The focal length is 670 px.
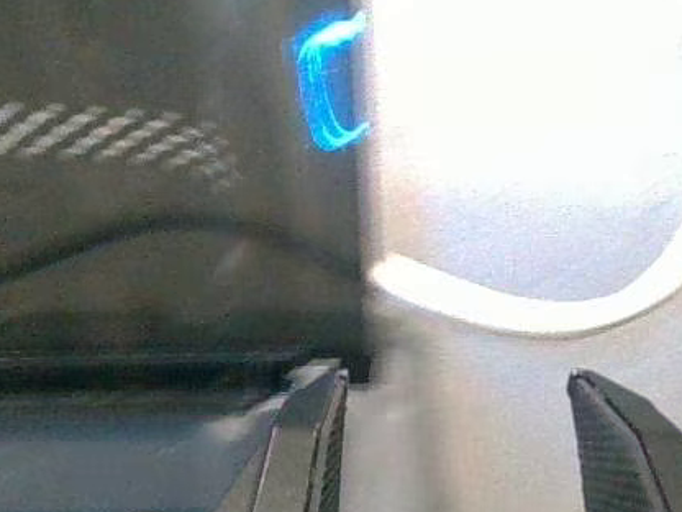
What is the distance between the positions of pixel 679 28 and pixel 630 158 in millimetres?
81

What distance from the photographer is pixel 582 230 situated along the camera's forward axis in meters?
0.42

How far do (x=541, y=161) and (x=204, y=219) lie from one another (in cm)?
21.0

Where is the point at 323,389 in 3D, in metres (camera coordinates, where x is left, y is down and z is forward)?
(0.002, 0.020, 0.098)

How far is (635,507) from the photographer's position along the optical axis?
0.261 feet

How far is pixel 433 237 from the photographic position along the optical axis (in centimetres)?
40.4

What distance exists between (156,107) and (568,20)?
247mm

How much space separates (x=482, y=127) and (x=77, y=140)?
9.13 inches

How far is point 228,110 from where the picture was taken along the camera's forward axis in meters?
0.35

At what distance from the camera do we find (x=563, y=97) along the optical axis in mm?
413

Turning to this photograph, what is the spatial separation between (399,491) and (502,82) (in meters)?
0.28

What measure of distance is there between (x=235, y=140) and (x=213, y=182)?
0.03 metres

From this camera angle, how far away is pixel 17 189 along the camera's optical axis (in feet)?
1.23

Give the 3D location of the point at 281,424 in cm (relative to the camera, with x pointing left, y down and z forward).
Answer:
(0.8, 2.3, 8.9)

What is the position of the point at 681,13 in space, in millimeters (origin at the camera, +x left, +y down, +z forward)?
(-206, -147, 398)

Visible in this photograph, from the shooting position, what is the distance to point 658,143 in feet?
1.34

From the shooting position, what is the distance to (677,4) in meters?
0.40

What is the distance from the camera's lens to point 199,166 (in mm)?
360
